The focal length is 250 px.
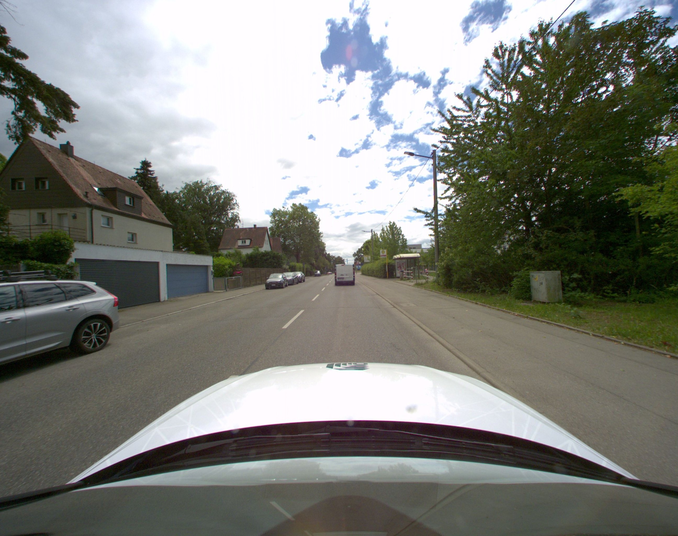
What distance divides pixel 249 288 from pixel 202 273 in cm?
533

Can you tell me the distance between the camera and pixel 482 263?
1182 cm

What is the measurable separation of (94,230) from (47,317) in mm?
19372

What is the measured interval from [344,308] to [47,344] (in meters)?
7.39

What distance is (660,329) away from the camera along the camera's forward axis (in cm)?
472

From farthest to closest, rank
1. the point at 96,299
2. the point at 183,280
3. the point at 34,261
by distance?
the point at 183,280
the point at 34,261
the point at 96,299

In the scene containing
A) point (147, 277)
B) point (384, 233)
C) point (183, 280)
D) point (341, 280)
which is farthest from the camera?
point (384, 233)

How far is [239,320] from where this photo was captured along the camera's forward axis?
8.32 meters

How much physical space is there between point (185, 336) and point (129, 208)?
22.4 metres

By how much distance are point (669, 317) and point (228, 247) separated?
58.8 m

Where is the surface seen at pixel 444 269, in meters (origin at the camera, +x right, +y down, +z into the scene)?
(5.77, 0.18, 14.47)

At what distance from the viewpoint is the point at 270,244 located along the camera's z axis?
61.1 meters

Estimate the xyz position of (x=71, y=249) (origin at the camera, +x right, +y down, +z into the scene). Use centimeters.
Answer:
(-1057, -64, 986)

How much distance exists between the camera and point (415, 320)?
709cm

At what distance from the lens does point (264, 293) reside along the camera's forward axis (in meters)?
19.4

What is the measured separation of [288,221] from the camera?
79.1 m

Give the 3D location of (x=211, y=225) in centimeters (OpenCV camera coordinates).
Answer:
(-3401, -1046, 6514)

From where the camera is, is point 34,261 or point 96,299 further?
point 34,261

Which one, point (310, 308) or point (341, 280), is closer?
point (310, 308)

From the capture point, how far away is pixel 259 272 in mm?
30575

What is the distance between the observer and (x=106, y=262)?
38.2ft

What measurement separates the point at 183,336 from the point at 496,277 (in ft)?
39.5

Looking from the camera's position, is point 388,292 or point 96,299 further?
point 388,292
